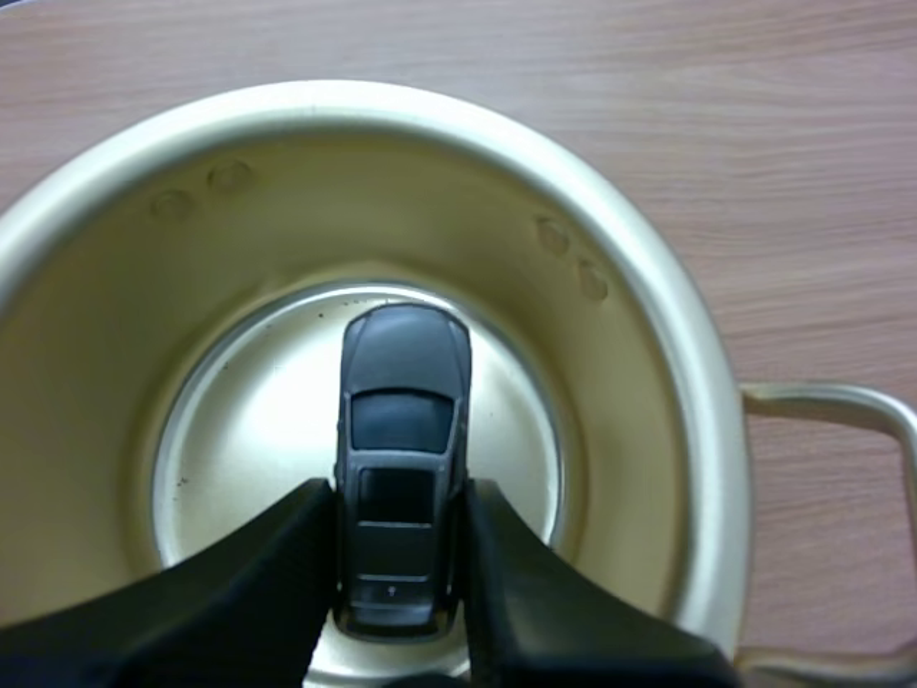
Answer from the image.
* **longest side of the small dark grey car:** 6.6 cm
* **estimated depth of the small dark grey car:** 10.3 cm
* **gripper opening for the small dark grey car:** 2.5 cm
